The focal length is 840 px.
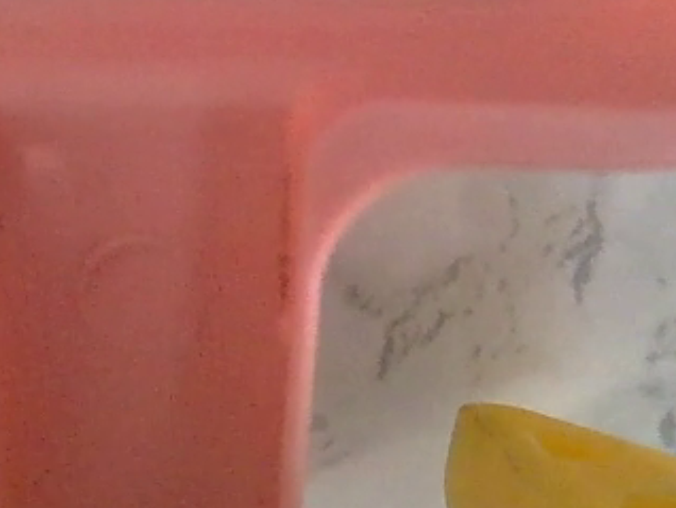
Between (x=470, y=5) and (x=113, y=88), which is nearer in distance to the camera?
(x=113, y=88)

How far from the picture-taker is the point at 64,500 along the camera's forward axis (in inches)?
2.98

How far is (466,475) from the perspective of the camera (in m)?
0.096

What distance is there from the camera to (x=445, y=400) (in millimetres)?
105

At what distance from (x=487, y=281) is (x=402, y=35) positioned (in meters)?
0.032

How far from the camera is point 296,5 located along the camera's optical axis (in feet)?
0.264

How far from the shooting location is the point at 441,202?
0.306ft

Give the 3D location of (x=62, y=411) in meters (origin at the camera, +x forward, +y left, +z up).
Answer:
(0.072, 0.024, -0.014)

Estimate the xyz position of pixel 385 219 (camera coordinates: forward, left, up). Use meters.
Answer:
(0.093, -0.005, 0.004)

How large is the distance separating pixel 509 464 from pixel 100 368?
0.040 m

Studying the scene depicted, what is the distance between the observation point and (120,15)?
7.7 cm

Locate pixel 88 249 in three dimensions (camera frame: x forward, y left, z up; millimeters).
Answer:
(66, 20, 0)

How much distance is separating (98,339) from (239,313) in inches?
0.48

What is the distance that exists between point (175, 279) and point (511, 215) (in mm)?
42

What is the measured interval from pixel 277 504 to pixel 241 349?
0.053 feet

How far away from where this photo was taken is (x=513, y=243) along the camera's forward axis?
0.316 feet

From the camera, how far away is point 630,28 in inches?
3.10

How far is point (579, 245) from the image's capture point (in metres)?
0.097

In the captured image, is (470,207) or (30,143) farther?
(470,207)

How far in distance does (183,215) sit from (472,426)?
0.043 m
